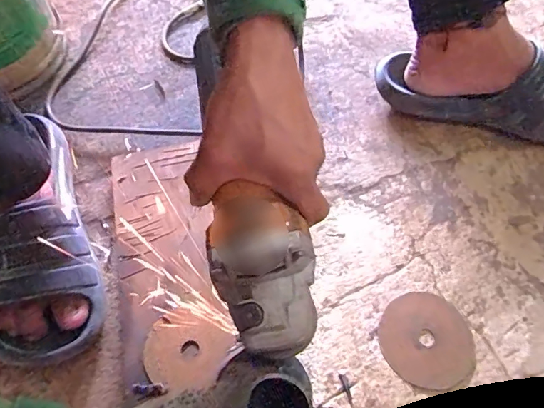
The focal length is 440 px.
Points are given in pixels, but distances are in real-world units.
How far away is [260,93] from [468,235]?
0.30 metres

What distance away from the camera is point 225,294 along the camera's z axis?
302 mm

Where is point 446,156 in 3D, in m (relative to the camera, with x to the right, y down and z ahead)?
(0.207, -0.056, 0.516)

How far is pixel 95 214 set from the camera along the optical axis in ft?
1.53

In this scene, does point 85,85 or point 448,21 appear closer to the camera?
point 448,21

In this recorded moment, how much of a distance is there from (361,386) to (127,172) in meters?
0.32

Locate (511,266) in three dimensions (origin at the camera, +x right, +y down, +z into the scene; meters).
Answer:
(0.245, 0.064, 0.445)

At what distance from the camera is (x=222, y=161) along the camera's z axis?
0.29 metres

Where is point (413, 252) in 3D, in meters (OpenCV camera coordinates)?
(0.147, 0.050, 0.454)

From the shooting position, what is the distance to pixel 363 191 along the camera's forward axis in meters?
0.49

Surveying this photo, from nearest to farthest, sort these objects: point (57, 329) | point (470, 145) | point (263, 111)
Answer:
1. point (263, 111)
2. point (57, 329)
3. point (470, 145)

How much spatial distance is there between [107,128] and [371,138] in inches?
12.49

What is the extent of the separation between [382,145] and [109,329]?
357mm

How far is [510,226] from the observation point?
47.1cm

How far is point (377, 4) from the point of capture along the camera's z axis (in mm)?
648

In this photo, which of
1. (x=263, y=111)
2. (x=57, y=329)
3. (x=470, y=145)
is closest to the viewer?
(x=263, y=111)

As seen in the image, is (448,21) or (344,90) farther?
(344,90)

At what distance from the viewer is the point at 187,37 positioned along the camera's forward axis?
59.8 cm

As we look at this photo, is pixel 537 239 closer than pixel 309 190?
No

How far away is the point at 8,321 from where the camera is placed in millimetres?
382

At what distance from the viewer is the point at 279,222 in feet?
0.93

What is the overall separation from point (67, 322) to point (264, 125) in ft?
0.84

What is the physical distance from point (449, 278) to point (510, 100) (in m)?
0.22
